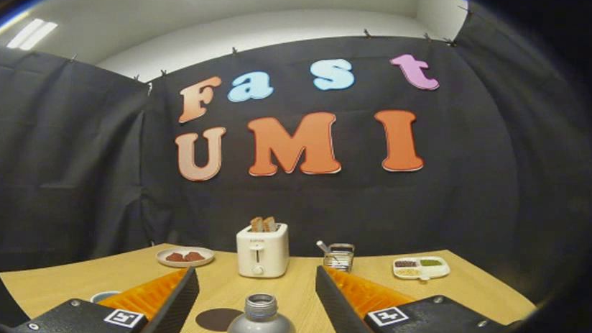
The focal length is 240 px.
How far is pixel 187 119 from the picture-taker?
1.193 meters

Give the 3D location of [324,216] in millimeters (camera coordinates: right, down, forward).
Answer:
(127, 241, 991)

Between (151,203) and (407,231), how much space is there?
4.283 ft

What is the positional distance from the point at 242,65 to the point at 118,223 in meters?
1.170

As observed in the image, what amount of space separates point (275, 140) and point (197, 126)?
0.453m

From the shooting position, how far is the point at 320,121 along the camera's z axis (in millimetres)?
1031

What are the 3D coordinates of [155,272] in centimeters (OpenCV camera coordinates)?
(-44.1, 38.8, 58.4)

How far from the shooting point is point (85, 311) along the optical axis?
0.161 feet

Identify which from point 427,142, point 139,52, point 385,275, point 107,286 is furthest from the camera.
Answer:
point 139,52

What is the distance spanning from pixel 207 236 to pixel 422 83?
1.411 metres

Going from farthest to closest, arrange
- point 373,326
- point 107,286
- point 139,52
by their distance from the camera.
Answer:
point 139,52, point 107,286, point 373,326

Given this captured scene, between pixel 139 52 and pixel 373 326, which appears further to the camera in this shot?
pixel 139 52

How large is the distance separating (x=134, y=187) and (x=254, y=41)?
1.296m

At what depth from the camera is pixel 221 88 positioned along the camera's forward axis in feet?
3.807

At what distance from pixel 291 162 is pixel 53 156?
112.0 cm

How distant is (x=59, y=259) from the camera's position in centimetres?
54.3

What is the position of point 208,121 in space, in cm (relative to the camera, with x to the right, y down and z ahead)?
(-44.8, -28.2, 115.8)

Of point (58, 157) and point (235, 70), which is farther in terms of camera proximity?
point (235, 70)

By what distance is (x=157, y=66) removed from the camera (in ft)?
4.698

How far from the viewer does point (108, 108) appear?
99.9 cm

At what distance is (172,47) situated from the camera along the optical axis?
1.449 m

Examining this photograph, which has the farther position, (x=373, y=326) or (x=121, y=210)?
(x=121, y=210)

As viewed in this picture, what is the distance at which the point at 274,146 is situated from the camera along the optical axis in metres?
1.067
